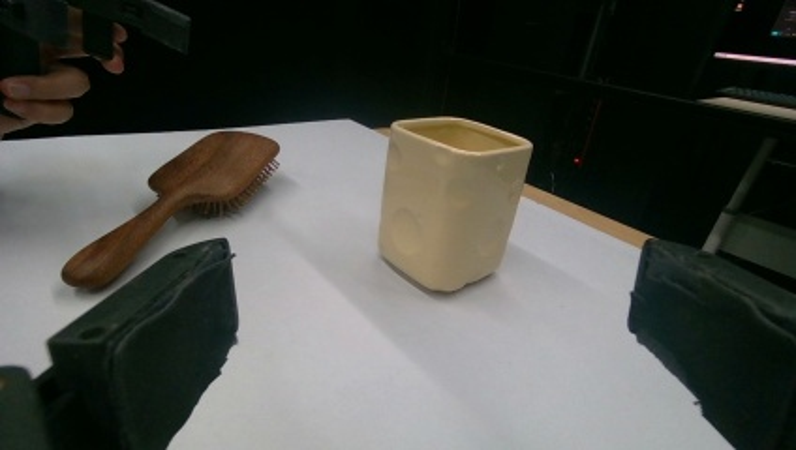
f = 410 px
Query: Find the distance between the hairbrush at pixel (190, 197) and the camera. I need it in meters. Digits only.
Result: 0.331
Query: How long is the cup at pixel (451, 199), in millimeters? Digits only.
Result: 139
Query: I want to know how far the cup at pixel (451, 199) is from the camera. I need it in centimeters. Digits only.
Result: 25.8
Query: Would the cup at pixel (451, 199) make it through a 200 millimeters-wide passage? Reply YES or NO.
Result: YES
